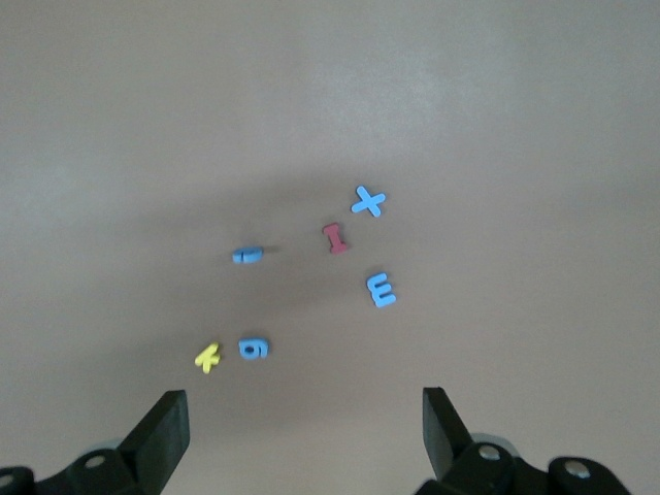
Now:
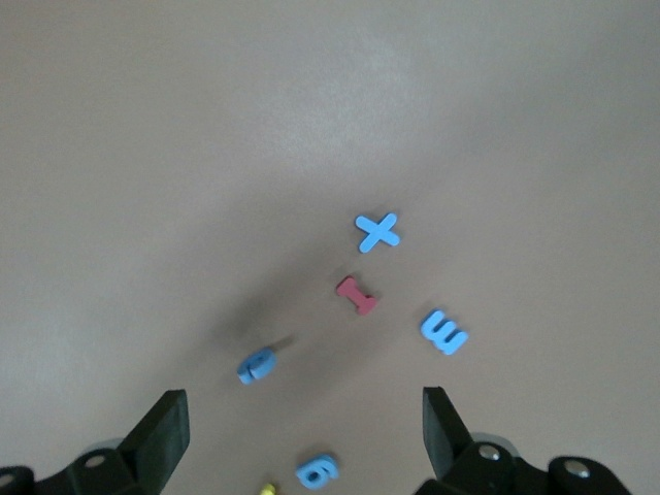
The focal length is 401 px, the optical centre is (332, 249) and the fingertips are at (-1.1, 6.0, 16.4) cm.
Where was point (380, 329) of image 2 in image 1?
[340, 269]
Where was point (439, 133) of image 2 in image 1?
[439, 155]
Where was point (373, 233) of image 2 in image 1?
[365, 202]
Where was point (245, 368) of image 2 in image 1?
[240, 253]
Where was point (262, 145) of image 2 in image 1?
[318, 108]
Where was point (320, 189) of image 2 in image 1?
[343, 155]
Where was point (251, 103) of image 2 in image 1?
[324, 76]
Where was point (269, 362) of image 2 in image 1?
[257, 255]
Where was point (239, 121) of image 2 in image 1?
[311, 84]
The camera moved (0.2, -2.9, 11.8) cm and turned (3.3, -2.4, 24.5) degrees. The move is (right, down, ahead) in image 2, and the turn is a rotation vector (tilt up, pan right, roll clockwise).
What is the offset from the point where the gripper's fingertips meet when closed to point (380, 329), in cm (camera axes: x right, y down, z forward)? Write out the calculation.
Same point in image 1: (340, 269)
Lens distortion: small
With the camera's turn undone = (340, 269) rotated by (-3.3, 2.4, -24.5) degrees = (369, 283)
Shift in y = 283 - 329 = -46 px
Pixels from centre = 283 - 249 = 34 px
Depth = (focal length × move down - pixels from centre × move ahead) / shift = (401 × (-2.9) - 34 × 11.8) / (-46) = (-1162.9 - 401.2) / (-46) = -1564.1 / (-46) = 34.0 cm
Right of the camera = (x - centre x) × depth / focal length = (380 - 332) × 34.0 / 401 = 4.1 cm
Down from the camera = (y - centre y) × depth / focal length = (329 - 249) × 34.0 / 401 = 6.8 cm
From the fingertips = (right, down, depth) - fingertips = (4.1, 6.8, 34.0) - (-1.1, 6.0, 16.4) = (5.2, 0.8, 17.6) cm
Is that point where the fingertips would close? no
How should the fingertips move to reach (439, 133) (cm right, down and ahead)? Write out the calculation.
Same point in image 1: (439, 155)
Lens distortion: small
With the camera's turn undone = (439, 155) rotated by (-3.3, 2.4, -24.5) degrees = (411, 139)
Shift in x = 411 - 439 = -28 px
Pixels from centre = 411 - 332 = 79 px
Depth = (focal length × move right - pixels from centre × move ahead) / shift = (401 × 0.2 - 79 × 11.8) / (-28) = (80.2 - 932.2) / (-28) = -852 / (-28) = 30.4 cm
Right of the camera = (x - centre x) × depth / focal length = (439 - 332) × 30.4 / 401 = 8.1 cm
Down from the camera = (y - centre y) × depth / focal length = (133 - 249) × 30.4 / 401 = -8.8 cm
From the fingertips = (right, down, depth) - fingertips = (8.1, -8.8, 30.4) - (-1.1, 6.0, 16.4) = (9.2, -14.8, 14.0) cm
Is that point where the fingertips would close? no
